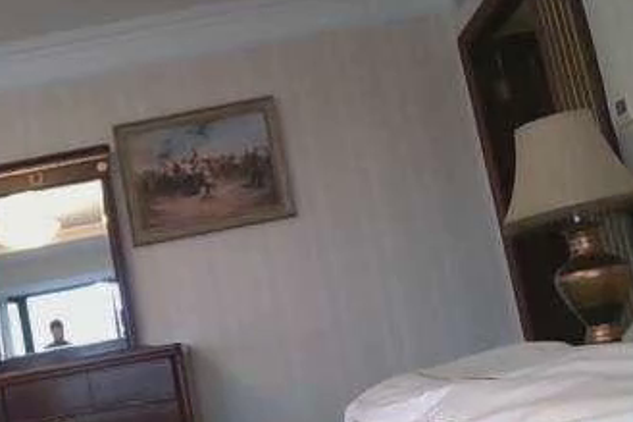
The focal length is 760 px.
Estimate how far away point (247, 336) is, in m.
3.522
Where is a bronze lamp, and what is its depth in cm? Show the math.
Pixel: (570, 178)
Endpoints: (518, 131), (632, 286)
Apparent size = sqrt((632 - 518)**2 + (286 - 131)**2) = 192 px
Actual size ~ 57.1 cm
Depth = focal length * actual size / apparent size = 760 * 57.1 / 192 = 226.0 cm
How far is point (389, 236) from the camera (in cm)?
355.5
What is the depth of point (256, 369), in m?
3.503
